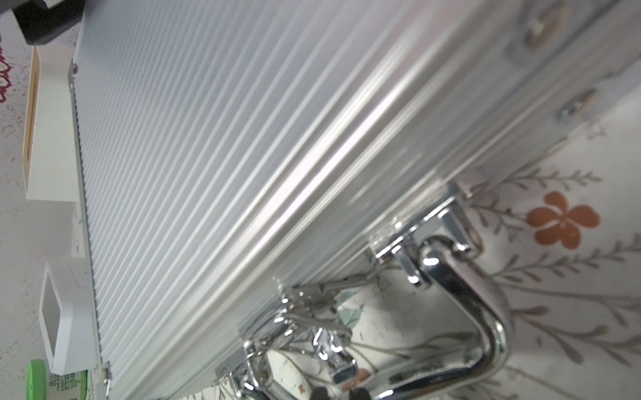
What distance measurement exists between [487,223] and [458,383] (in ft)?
0.144

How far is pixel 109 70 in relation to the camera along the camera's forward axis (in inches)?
6.49

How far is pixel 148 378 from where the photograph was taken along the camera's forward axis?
115 mm

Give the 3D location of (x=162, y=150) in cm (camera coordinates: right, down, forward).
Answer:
(-5.2, -1.5, 11.4)

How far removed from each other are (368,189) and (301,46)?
0.093 ft

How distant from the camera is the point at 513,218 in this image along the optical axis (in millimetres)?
89

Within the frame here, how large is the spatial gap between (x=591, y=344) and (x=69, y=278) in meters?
0.444

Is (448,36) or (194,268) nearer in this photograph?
(448,36)

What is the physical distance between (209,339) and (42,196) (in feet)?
1.666

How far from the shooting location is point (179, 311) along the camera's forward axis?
0.098 metres

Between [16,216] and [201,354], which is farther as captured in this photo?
[16,216]

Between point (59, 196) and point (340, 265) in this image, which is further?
point (59, 196)

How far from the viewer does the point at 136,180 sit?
0.425ft

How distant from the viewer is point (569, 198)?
0.080 m

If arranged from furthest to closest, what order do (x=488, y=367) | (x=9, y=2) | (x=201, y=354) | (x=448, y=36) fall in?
(x=9, y=2)
(x=201, y=354)
(x=488, y=367)
(x=448, y=36)

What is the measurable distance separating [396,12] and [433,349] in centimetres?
9.3

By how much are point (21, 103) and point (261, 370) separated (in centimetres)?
70.5

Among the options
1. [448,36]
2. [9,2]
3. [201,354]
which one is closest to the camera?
[448,36]

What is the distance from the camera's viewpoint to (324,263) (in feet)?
0.282

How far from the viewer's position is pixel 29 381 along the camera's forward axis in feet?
1.411

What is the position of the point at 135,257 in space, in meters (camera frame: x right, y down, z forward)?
(-0.068, 0.020, 0.125)

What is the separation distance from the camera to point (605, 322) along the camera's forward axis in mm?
73

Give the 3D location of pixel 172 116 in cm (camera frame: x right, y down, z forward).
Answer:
(-4.7, -2.4, 11.0)
